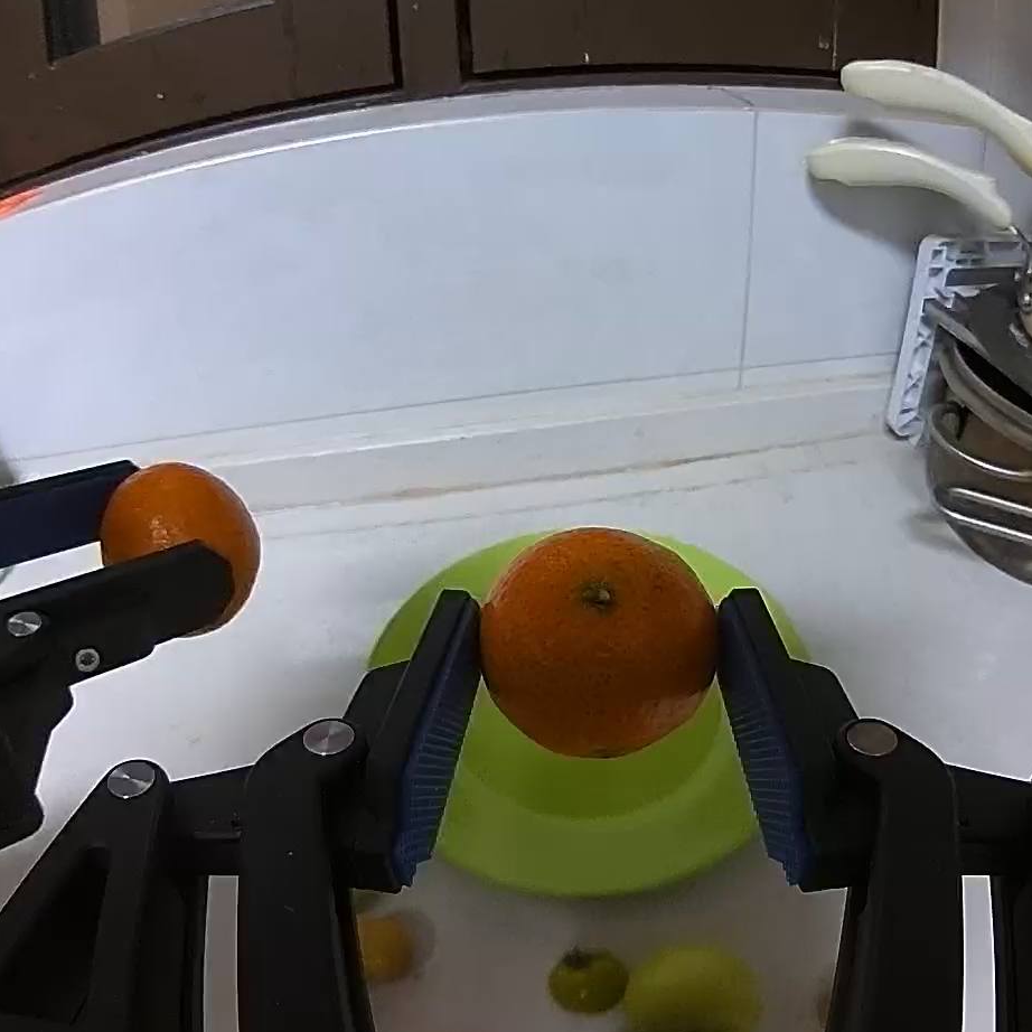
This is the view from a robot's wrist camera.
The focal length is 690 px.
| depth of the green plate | 26.4 cm |
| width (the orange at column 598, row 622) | 3.9 cm |
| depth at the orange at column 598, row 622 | 10.4 cm |
